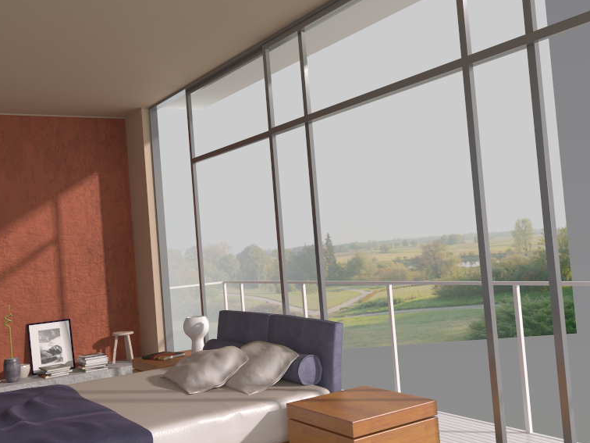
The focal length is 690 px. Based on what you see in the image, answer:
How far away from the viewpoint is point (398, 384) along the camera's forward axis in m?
5.70

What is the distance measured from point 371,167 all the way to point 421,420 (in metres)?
21.2

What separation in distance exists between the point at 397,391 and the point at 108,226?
4211 mm

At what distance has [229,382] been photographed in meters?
4.48

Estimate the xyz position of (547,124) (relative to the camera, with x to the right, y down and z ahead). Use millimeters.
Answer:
(8751, -3354, 23698)

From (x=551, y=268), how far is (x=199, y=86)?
443 centimetres

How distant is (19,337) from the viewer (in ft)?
25.2

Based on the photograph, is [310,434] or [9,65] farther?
[9,65]

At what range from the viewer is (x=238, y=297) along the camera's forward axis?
25020 millimetres

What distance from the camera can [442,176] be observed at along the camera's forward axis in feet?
79.2

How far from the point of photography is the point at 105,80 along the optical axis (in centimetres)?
665

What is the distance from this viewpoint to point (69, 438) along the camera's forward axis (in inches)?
135

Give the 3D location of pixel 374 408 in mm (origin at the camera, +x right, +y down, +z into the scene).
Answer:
(415, 975, 3616)

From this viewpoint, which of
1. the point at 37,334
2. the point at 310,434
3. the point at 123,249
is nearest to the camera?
the point at 310,434

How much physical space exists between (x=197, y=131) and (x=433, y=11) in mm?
9479

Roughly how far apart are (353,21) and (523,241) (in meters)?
19.9

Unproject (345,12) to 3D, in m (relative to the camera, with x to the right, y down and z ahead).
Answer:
(0.38, -1.57, 5.20)

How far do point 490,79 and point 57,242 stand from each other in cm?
1937

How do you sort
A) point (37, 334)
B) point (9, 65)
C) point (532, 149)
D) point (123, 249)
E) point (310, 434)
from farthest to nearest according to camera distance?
point (532, 149) > point (123, 249) > point (37, 334) > point (9, 65) > point (310, 434)

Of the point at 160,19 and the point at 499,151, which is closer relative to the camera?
the point at 160,19

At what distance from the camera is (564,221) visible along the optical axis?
23.5m

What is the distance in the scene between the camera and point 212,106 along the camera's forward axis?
996 inches

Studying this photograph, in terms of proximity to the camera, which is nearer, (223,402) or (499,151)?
(223,402)
